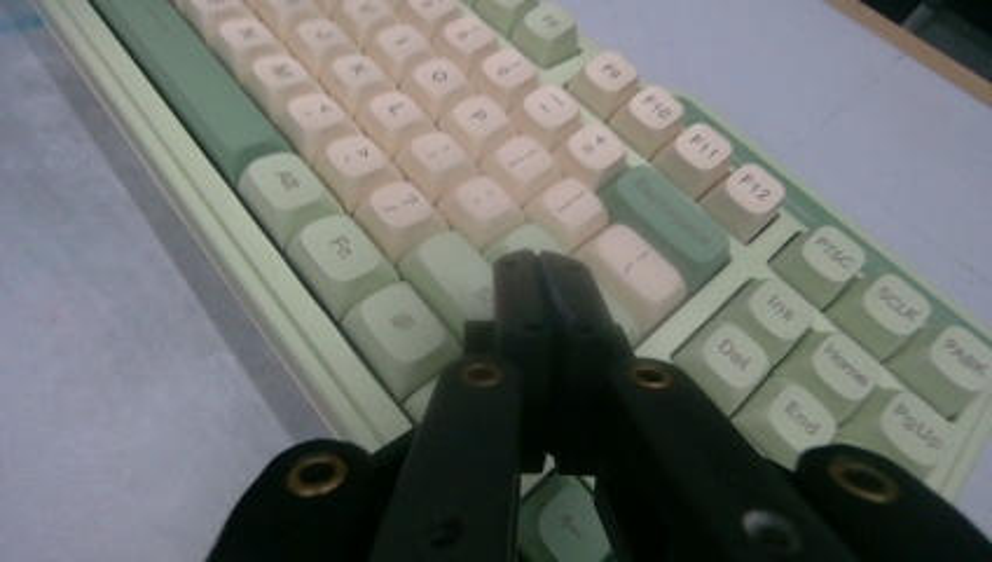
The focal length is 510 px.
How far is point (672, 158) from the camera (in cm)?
14.9
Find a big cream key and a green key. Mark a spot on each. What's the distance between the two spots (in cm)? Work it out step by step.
Big cream key: pixel (632, 270), depth ≈ 12.7 cm
Green key: pixel (452, 275), depth ≈ 11.7 cm
Gap across the image ≈ 4.4 cm
Depth gap = 12.7 - 11.7 = 1.0 cm
Straight-line distance = sqrt(gap across the image^2 + depth gap^2) = sqrt(4.4^2 + 1.0^2) = 4.5 cm
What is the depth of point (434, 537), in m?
0.049
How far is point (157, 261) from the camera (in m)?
0.136
